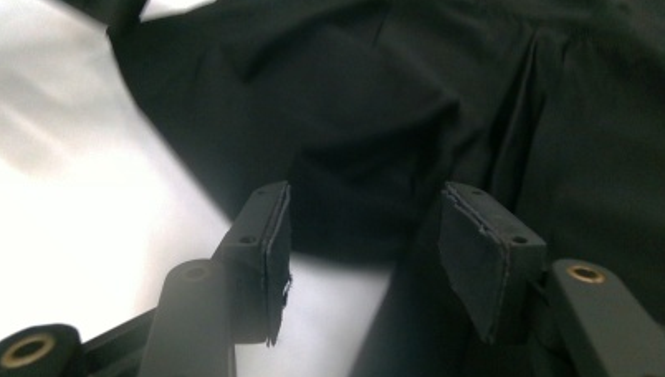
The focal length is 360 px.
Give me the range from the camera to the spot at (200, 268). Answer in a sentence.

Along the camera's viewing axis, the spot at (200, 268) is 68 mm out.

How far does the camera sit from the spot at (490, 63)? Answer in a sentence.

Seen from the camera, the spot at (490, 63) lies at a depth of 204 mm.

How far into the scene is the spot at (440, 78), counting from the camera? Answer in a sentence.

In this image, the depth of the spot at (440, 78) is roughly 196 mm.

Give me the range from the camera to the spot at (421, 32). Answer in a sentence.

Relative to the camera, the spot at (421, 32) sits at a depth of 218 mm.

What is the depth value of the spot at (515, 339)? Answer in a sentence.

Measured from the camera, the spot at (515, 339) is 68 mm away.

